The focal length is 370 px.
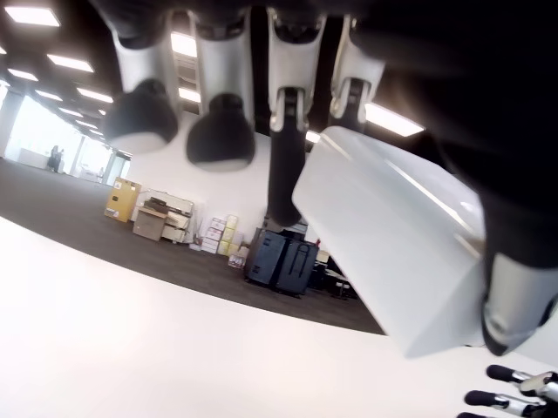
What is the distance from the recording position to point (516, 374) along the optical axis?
20.1cm

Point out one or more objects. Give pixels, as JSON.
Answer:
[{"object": "charger", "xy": [393, 260]}]

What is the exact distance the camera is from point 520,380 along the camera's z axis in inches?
7.64
